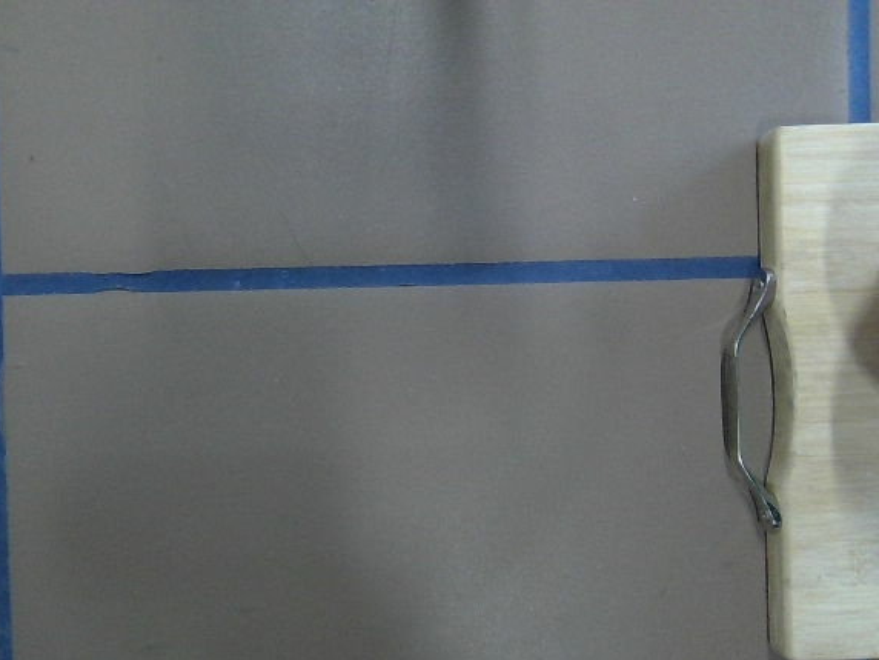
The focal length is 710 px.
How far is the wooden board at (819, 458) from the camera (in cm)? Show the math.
Real size ≈ 23.7 cm
Edge pixels: (819, 126), (819, 659)
Size in pixels = 659 − 126 = 533 px
Distance from the camera = focal length × real size / size in pixels = 710 × 23.7 / 533 = 31.6 cm
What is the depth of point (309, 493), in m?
0.332
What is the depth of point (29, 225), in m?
0.328
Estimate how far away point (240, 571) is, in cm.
33.3
